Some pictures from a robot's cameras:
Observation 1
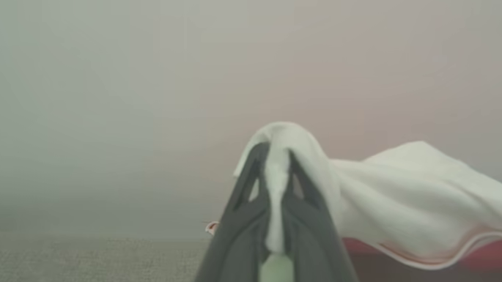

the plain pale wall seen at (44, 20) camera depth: 36.7 cm
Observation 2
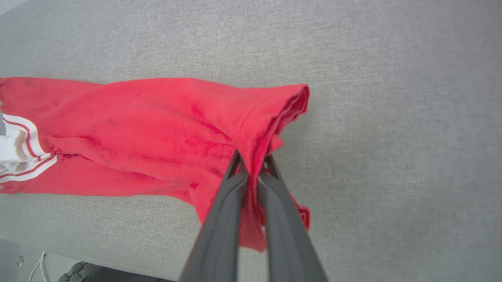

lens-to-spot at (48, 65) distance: 28.2 cm
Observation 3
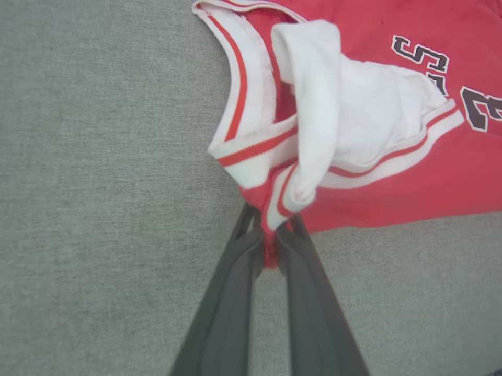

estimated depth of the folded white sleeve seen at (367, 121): 10.8 cm
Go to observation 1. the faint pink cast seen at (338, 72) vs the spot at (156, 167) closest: The faint pink cast seen at (338, 72)
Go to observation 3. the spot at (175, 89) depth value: 17.1 cm
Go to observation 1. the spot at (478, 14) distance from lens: 34.2 cm
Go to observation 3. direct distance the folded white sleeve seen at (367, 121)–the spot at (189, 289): 13.2 cm
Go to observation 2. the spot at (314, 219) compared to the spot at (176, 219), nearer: The spot at (314, 219)
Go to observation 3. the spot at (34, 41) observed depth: 16.7 cm
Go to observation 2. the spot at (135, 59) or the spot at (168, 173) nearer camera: The spot at (168, 173)
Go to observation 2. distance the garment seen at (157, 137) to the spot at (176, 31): 13.3 cm
